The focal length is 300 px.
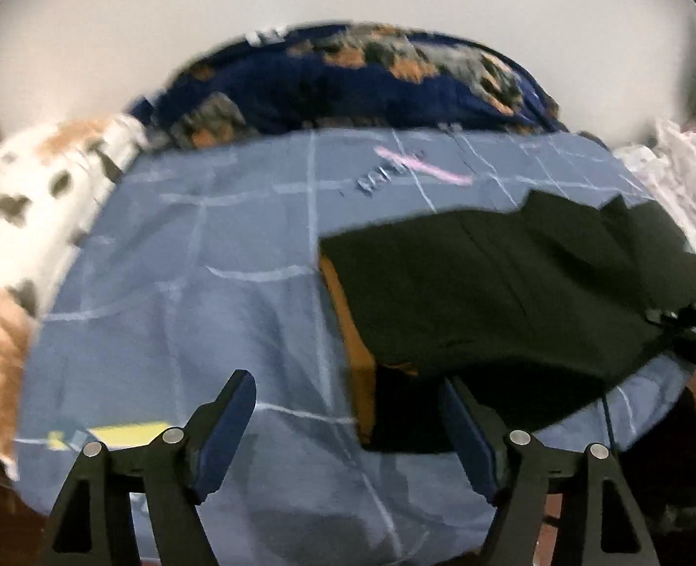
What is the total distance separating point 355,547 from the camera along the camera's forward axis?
11.5cm

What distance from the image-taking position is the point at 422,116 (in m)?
0.415

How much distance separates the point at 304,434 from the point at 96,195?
430 mm

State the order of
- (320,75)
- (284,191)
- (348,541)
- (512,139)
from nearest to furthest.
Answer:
(348,541) → (284,191) → (320,75) → (512,139)

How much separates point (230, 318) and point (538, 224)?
29.0cm

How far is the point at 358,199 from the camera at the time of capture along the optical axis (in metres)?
0.309

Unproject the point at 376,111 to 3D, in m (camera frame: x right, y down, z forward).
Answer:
(0.043, -0.258, 0.402)

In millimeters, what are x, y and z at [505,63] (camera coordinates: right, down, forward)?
(332, -466, 446)

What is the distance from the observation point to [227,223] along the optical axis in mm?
279

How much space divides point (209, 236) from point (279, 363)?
152 mm

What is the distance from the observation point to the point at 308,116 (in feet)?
1.295

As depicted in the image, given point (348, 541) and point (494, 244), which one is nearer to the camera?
point (348, 541)

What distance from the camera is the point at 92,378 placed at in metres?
0.168

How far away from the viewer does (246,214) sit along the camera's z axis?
0.289m

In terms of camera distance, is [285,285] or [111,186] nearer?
[285,285]

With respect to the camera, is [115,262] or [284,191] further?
[284,191]

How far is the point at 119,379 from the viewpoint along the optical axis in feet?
0.563

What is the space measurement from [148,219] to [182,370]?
0.198 m

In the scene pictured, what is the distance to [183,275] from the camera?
23.4 centimetres

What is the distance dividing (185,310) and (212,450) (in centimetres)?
17.4

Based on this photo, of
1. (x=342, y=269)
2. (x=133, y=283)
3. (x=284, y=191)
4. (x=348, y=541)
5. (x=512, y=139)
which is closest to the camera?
(x=348, y=541)

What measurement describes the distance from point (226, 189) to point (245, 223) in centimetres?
7.2

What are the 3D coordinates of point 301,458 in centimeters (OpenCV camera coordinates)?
(-2.6, 10.0, 15.0)
